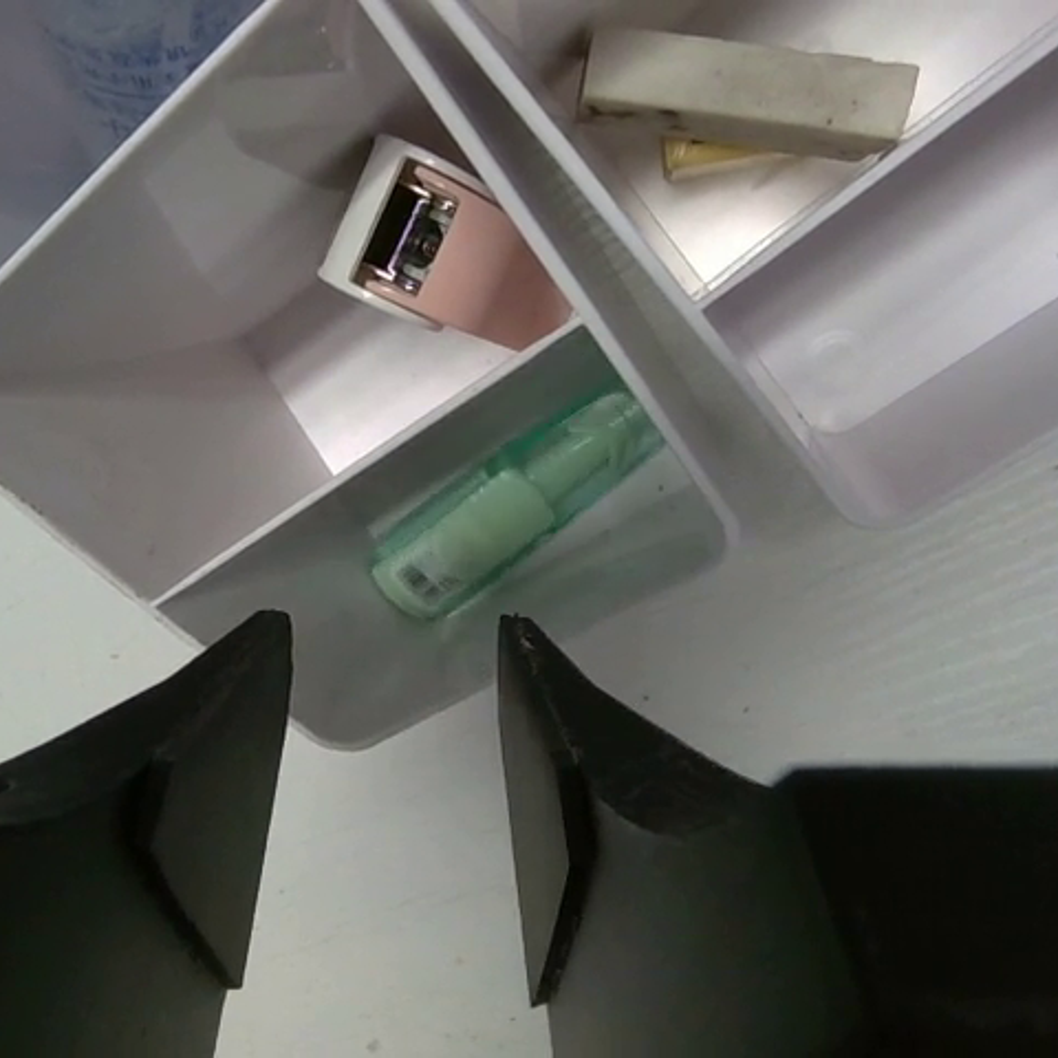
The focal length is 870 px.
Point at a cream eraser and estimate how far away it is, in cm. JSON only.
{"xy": [787, 100], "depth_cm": 14.3}
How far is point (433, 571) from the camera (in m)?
0.214
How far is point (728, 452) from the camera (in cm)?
20.7
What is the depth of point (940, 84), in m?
0.172
